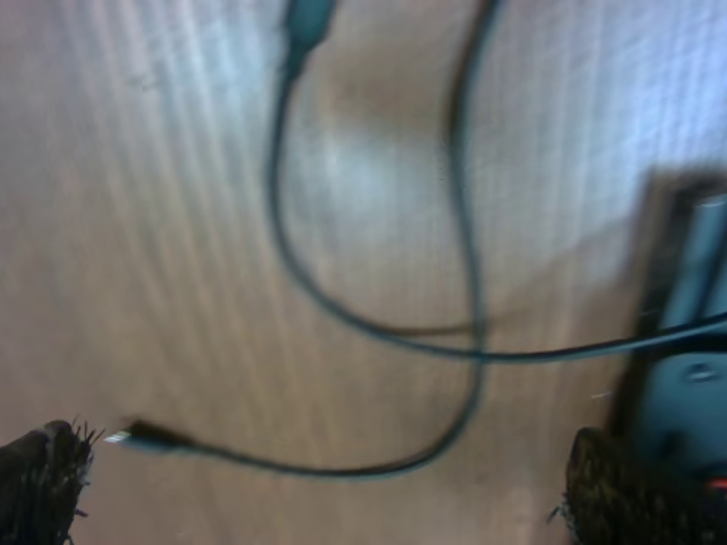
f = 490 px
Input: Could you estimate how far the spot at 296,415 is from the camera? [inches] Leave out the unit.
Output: 9.5
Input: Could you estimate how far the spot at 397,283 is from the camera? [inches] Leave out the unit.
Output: 8.0
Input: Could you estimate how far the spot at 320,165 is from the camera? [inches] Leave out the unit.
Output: 7.0
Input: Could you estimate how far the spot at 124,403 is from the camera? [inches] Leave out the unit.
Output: 9.5
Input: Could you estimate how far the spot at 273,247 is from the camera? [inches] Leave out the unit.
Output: 7.7
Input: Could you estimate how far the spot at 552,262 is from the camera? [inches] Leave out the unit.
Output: 7.7
